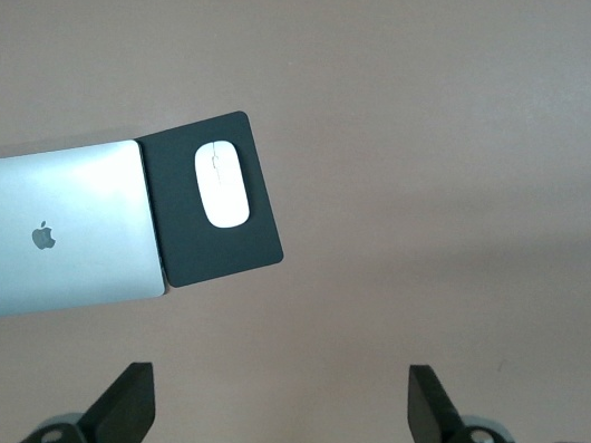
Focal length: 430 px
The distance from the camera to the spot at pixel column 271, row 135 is 0.571 meters.
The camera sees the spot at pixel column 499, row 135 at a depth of 0.560 meters.
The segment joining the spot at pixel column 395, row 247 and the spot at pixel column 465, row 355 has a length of 0.185 meters.
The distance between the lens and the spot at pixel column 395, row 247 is 0.582 meters.
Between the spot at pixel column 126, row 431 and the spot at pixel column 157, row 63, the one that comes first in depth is the spot at pixel column 126, row 431.
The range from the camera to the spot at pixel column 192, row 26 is 0.558 meters.
